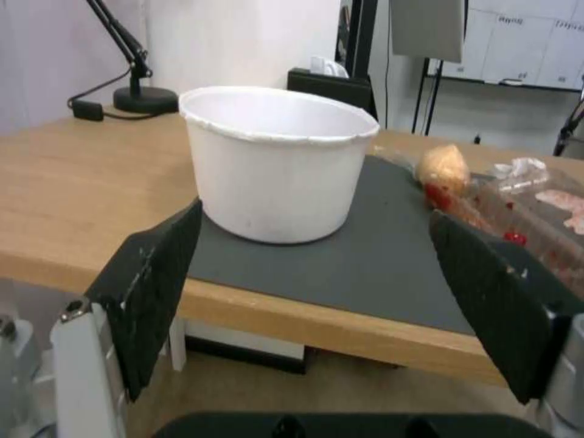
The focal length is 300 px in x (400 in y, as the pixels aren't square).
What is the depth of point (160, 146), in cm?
51.4
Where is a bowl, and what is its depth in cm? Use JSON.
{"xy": [277, 164], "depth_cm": 26.3}
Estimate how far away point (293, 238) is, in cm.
30.7
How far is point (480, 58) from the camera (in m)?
2.536
